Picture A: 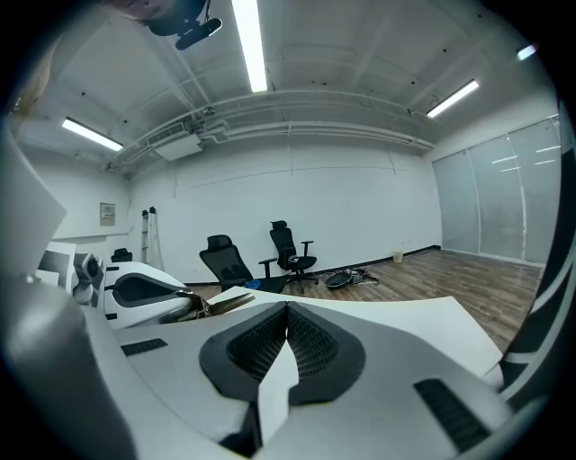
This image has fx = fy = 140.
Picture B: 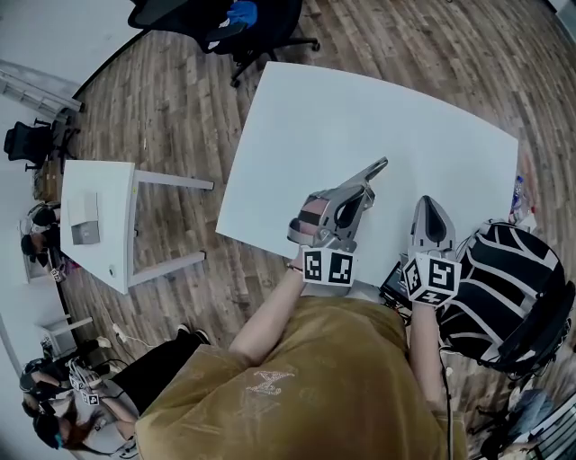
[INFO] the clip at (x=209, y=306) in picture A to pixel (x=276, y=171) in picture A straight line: 2.60 m
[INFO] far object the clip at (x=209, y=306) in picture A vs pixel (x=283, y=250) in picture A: pixel (x=283, y=250) in picture A
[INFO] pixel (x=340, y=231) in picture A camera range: 2.56 m
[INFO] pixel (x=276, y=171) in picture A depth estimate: 2.41 m
